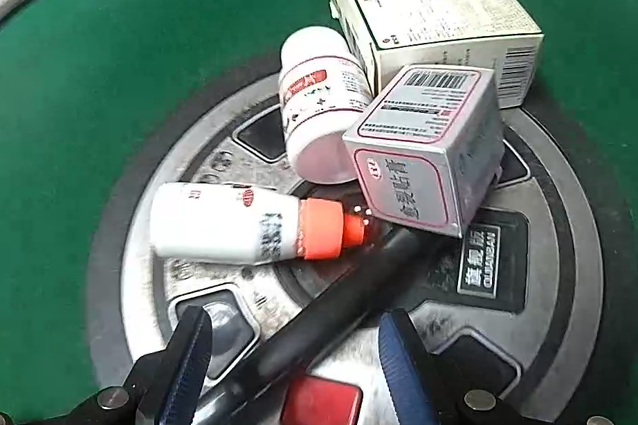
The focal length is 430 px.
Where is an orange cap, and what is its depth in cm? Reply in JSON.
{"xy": [322, 229], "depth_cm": 13.3}
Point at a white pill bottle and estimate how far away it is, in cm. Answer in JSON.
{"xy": [320, 106], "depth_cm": 13.7}
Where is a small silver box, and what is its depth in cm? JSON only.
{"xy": [427, 151], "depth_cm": 10.5}
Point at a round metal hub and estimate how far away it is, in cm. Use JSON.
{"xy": [541, 320], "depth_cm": 12.5}
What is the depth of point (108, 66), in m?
0.230
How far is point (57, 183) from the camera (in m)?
0.195
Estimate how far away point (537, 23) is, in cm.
19.1
